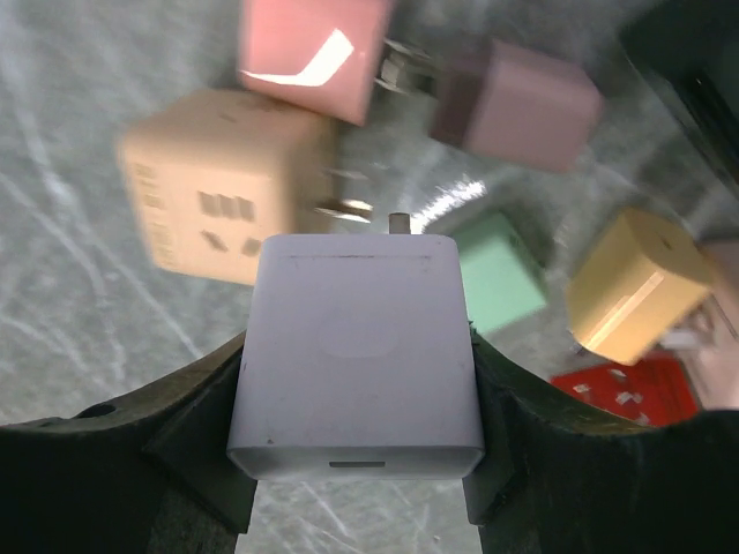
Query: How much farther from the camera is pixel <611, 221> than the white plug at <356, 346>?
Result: 79 millimeters
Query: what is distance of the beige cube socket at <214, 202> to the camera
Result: 143 millimeters
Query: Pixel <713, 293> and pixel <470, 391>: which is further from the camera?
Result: pixel <713, 293>
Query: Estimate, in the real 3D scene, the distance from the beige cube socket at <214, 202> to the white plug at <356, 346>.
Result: 73 millimeters
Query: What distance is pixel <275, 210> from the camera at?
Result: 142 millimeters
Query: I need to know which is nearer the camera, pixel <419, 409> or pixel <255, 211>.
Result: pixel <419, 409>
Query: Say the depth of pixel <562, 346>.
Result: 224 millimeters
